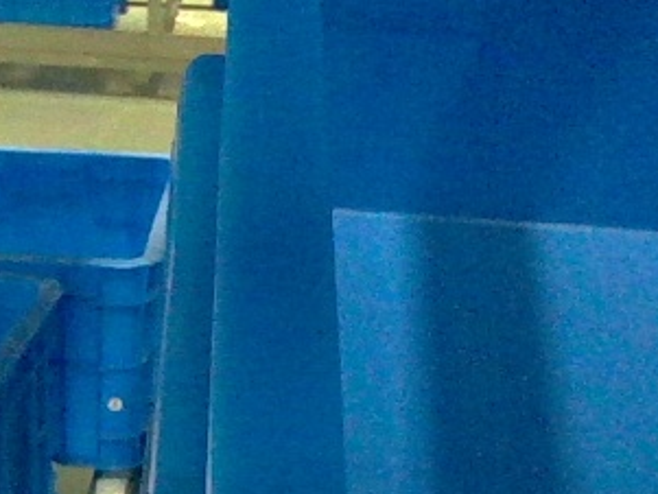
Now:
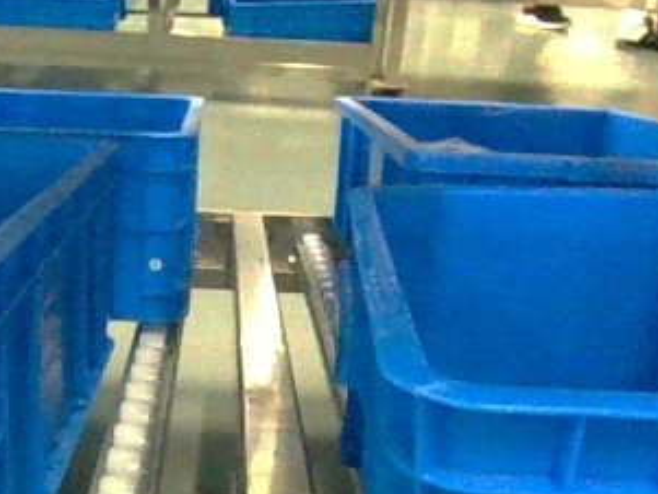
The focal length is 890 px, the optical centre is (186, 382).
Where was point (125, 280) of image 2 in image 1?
[80, 422]
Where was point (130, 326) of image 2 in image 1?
[85, 473]
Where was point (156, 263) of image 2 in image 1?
[115, 403]
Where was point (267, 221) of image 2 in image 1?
hidden
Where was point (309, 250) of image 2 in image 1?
hidden
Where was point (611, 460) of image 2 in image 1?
out of view
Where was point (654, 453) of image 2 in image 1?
out of view
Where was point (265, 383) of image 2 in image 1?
out of view
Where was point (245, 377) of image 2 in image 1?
out of view
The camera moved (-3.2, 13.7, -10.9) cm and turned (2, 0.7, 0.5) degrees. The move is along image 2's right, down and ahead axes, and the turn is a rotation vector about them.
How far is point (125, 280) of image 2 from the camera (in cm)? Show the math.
Match in image 1: (80, 422)
Lens distortion: small
Without the rotation = (80, 422) rotated by (-2, -0.7, -0.5) degrees = (69, 454)
Parallax in y = 454 − 280 = 174 px
Pixels from centre = 454 − 382 = 72 px
Depth = (focal length × move down − pixels from centre × move ahead) ÷ parallax = (890 × 13.7 − 72 × (-10.9)) ÷ 174 = (12193 − (-784.8)) ÷ 174 = 12977.8 ÷ 174 = 74.6 cm
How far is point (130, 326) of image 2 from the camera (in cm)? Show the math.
Match in image 1: (85, 473)
Lens distortion: small
Without the rotation = (85, 473) rotated by (-2, -0.7, -0.5) degrees = (74, 506)
Parallax in y = 506 − 326 = 180 px
Pixels from centre = 506 − 382 = 124 px
Depth = (focal length × move down − pixels from centre × move ahead) ÷ parallax = (890 × 13.7 − 124 × (-10.9)) ÷ 180 = (12193 − (-1351.6)) ÷ 180 = 13544.6 ÷ 180 = 75.2 cm
